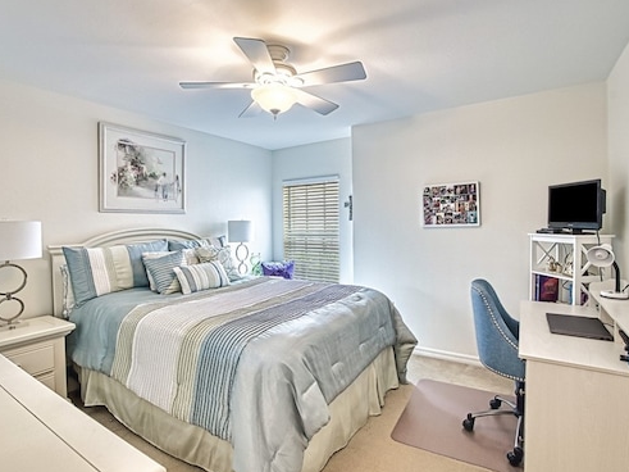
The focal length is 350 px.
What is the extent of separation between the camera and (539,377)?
1594mm

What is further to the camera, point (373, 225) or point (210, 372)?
point (373, 225)

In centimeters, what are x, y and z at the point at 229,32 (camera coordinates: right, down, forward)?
(-49, -118, 199)

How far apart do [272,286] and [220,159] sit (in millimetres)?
2084

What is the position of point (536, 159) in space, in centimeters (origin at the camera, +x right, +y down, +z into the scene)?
(198, -68, 312)

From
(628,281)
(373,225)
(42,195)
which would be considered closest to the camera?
(628,281)

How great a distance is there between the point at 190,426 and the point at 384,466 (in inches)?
45.0

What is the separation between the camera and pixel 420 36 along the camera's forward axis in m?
2.09

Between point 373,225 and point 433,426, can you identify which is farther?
point 373,225

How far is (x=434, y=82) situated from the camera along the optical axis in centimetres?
281

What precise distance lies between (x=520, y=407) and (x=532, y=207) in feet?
5.64

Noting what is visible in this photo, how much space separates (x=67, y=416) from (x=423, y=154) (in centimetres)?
353

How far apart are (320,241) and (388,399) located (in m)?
2.50

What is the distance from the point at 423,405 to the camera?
2723 mm

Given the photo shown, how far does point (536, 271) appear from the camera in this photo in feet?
9.34

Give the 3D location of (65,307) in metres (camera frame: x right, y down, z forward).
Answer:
(-2.01, 0.57, 2.84)

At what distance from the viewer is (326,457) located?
80.8 inches

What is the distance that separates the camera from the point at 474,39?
2.13 metres

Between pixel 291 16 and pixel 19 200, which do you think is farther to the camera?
pixel 19 200

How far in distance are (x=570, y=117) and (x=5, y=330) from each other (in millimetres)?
4671

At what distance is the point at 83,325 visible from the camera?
8.67ft

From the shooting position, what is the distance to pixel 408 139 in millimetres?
3753

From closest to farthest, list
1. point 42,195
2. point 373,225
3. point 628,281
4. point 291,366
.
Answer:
point 291,366 → point 628,281 → point 42,195 → point 373,225
